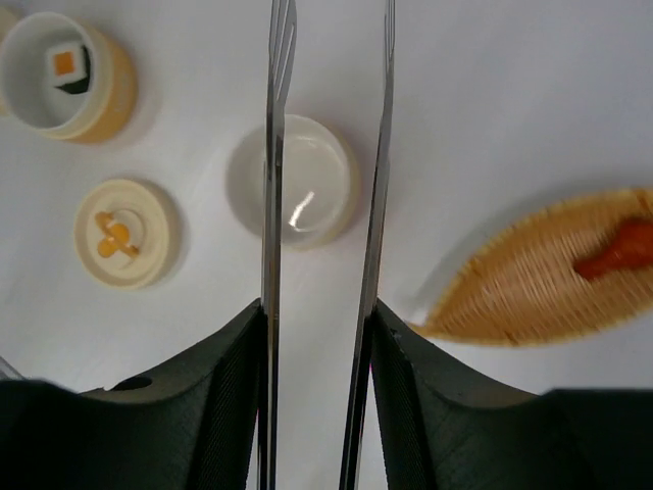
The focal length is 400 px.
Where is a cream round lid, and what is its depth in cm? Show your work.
Pixel: (126, 222)
Opposite edges: (127, 180), (127, 288)
Span in pixels = 288 − 180 = 108 px
Real span ≈ 11.0 cm
Distance = focal length × real span / span in pixels = 400 × 11.0 / 108 = 40.7 cm
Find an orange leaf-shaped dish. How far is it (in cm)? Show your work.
Pixel: (517, 293)
Opposite edges: (526, 219), (550, 341)
Span in pixels = √((550 − 526)² + (341 − 219)²) = 124 px
Real span ≈ 10.1 cm
Distance = focal length × real span / span in pixels = 400 × 10.1 / 124 = 32.6 cm
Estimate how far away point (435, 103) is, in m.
0.354
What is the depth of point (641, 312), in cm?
30.5
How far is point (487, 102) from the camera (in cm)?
34.6
